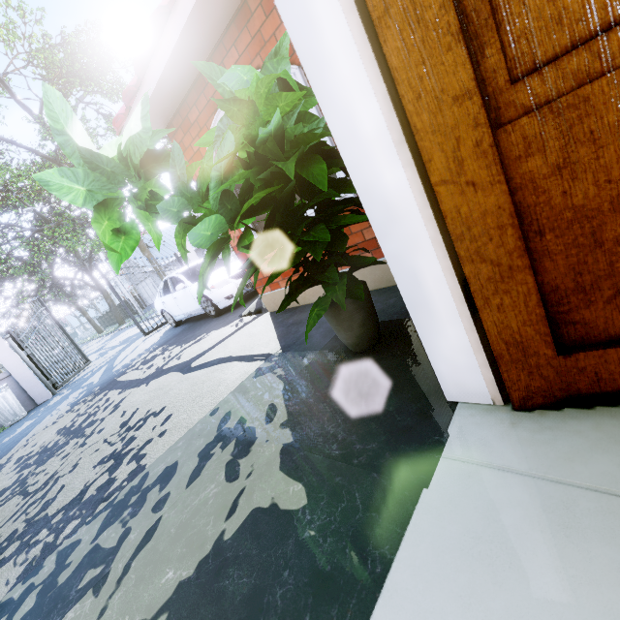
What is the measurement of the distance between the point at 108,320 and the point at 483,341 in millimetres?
56374

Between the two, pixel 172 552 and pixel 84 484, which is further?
pixel 84 484

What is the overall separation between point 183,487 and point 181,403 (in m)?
1.80

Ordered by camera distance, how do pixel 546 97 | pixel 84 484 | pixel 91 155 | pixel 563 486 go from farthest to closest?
pixel 84 484
pixel 91 155
pixel 563 486
pixel 546 97

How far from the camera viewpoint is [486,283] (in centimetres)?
80

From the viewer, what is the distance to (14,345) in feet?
28.1

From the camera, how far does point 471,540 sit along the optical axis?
2.29 ft

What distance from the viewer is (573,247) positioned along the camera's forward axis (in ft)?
2.33

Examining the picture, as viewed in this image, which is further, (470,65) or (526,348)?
(526,348)

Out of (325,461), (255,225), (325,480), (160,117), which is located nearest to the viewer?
(325,480)

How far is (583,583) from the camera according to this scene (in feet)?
1.83

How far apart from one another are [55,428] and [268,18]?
648cm

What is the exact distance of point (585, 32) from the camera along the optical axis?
1.86ft

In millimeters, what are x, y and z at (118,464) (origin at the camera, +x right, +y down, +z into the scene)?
(-1714, 1384, 2777)

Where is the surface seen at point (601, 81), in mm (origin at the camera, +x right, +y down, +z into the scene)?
(542, -425, 578)

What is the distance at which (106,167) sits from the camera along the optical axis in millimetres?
1583

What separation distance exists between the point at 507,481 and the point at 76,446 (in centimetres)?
472

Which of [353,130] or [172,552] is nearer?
[353,130]

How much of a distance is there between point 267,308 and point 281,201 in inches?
158

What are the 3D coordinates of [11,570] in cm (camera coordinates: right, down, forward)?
(-202, 176, 210)

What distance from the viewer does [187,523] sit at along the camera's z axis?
1.17 metres

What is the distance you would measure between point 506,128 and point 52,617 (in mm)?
2411

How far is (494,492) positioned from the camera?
76cm
